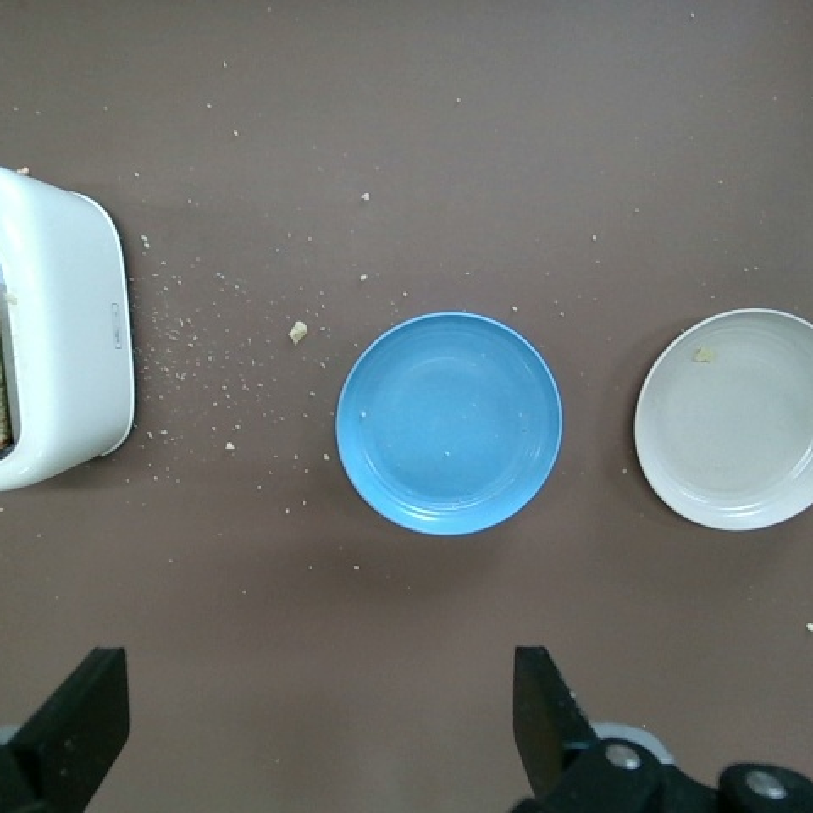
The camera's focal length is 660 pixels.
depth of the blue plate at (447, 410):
0.587 m
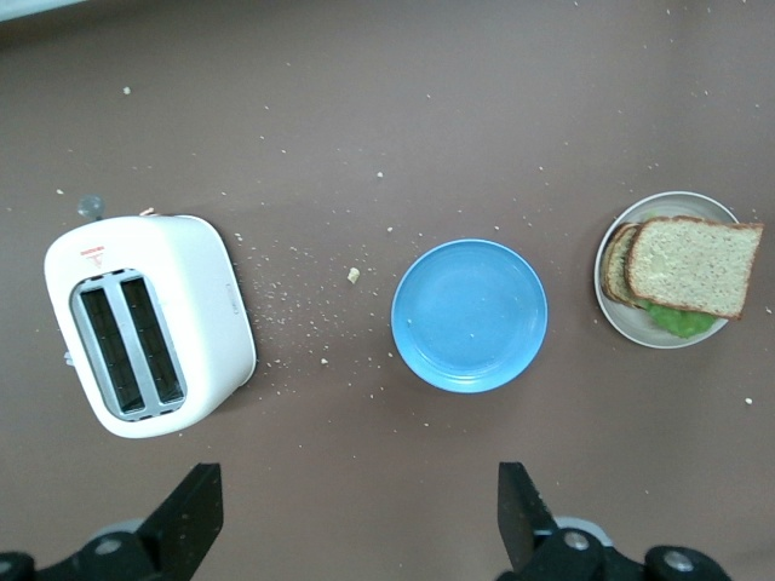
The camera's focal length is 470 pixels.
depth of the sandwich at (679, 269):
0.544 m
